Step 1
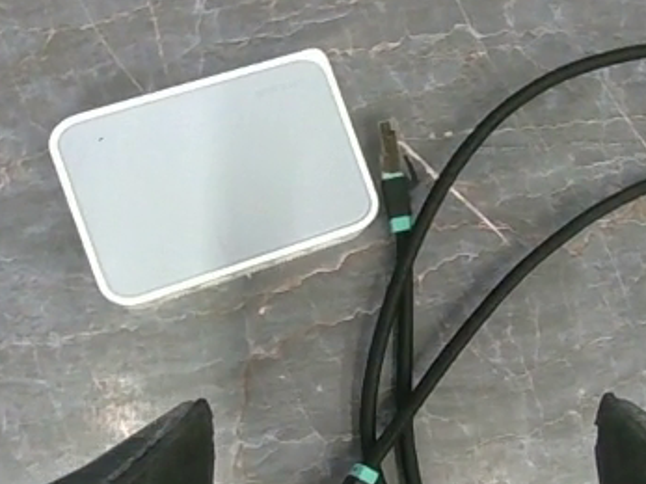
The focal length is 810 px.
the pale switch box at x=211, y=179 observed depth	11.3 inches
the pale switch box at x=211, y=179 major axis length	4.1 inches
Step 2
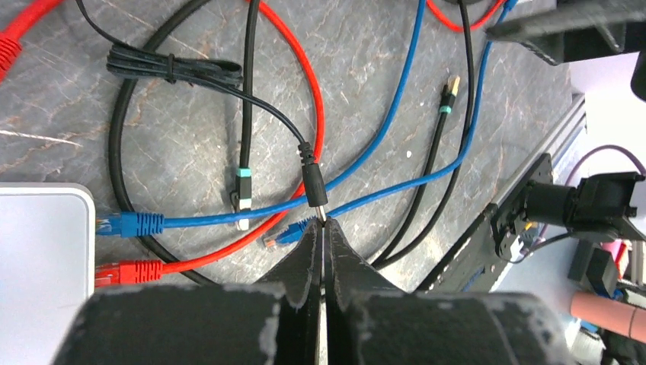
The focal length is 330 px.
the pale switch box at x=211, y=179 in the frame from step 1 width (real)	2.8 inches
